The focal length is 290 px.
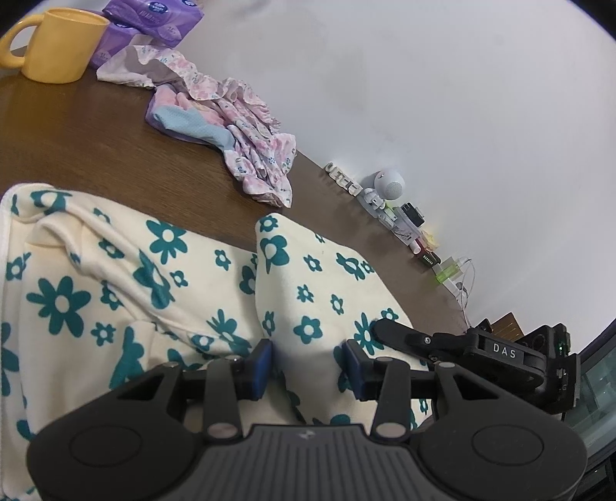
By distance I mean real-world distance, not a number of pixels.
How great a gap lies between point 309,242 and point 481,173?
0.882 meters

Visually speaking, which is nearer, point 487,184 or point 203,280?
point 203,280

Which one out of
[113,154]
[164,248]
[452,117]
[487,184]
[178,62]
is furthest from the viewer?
[487,184]

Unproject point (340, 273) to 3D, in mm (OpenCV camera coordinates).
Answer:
(24, -4, 200)

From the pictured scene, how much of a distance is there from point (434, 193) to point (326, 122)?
42.7 cm

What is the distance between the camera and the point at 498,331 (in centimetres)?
120.4

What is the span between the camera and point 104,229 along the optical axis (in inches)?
4.48

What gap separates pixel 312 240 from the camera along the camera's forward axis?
0.204 m

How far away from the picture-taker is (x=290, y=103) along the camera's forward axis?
55.3 cm

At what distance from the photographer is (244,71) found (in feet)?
1.559

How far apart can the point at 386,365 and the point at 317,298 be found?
0.242ft

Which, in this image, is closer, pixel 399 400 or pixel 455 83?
pixel 399 400

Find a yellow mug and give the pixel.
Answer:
(61, 46)

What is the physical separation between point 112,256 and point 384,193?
2.309 ft

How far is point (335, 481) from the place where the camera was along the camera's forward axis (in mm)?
44

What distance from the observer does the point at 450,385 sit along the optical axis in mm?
77

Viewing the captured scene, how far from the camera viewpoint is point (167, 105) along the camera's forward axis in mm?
247

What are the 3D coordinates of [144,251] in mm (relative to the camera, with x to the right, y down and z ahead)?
(-89, -15, 138)

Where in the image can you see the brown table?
(77,135)
